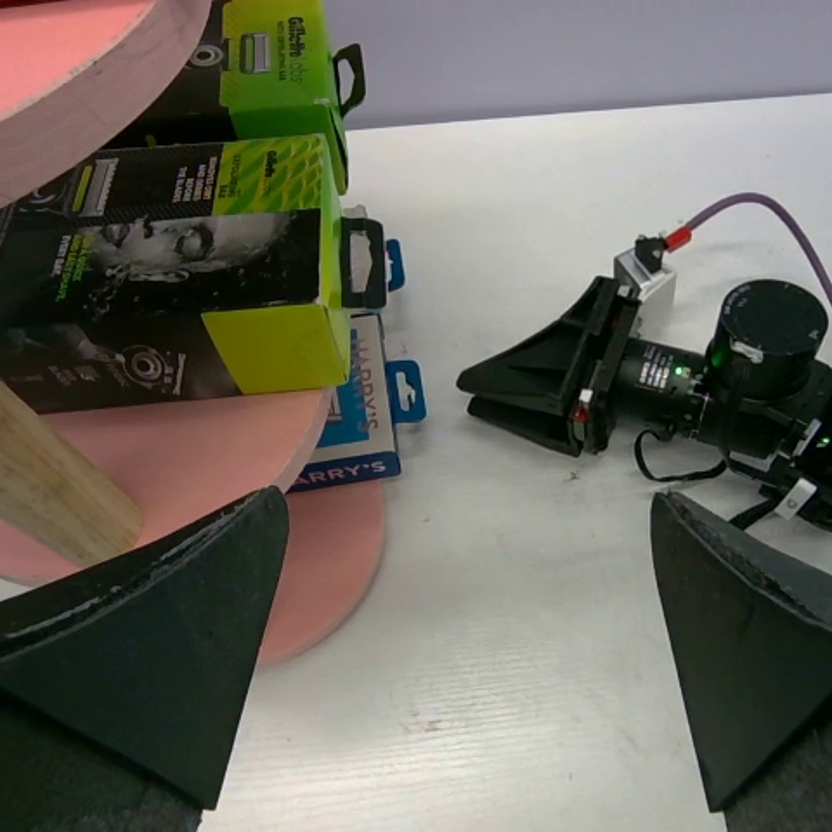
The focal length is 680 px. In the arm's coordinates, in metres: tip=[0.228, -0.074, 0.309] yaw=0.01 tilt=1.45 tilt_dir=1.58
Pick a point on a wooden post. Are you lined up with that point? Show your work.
Wooden post: at (6, 460)
Spot straight below the gripper: (482, 722)
Offset right in the picture ≈ -0.131 m
Offset up in the picture ≈ 0.023 m
Picture right, in the arm's axes = (cos(yaw), sin(yaw)) = (cos(0.01), sin(0.01)) = (1.000, 0.010)
Picture up, in the arm's axes = (-sin(yaw), cos(yaw)) = (-0.010, 1.000)
Move = offset right × picture right + offset up × picture up = -0.131 × (1.000, 0.010) + 0.023 × (-0.010, 1.000) = (-0.131, 0.022) m
Goal = tip + move = (0.228, -0.074) + (-0.131, 0.022) = (0.097, -0.052) m
Distance to move = √((-0.131)² + 0.022²) = 0.133 m
Lined up (within 0.02 m)? 0.133 ≥ 0.02, so no
